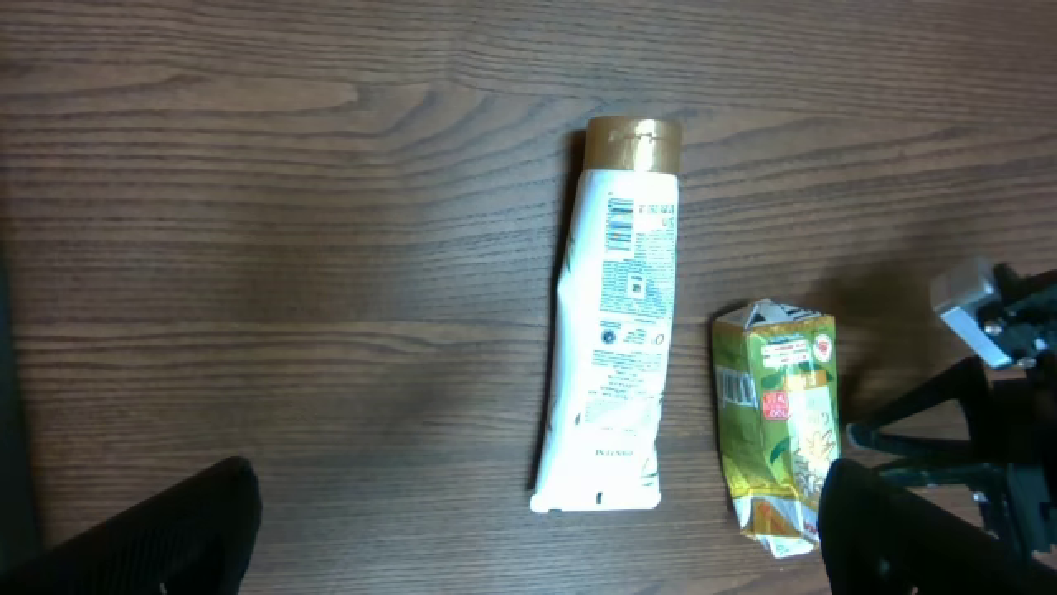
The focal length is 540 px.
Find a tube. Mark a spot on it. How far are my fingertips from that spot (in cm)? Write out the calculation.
Where the fingertips would meet: pixel (525, 489), depth ~ 9.5 cm
Tube: pixel (597, 476), depth ~ 28.6 cm
Ahead = object depth - fingertip depth = 28.6 - 9.5 = 19.1 cm
Right of the fingertips ~ 3.6 cm
Down from the fingertips ~ 6.1 cm
Straight-line distance = sqrt(ahead**2 + right**2 + down**2) = sqrt(19.1**2 + 3.6**2 + 6.1**2) = 20.4 cm
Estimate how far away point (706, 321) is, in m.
0.312
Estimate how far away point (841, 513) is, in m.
0.084
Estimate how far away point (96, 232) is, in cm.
25.7
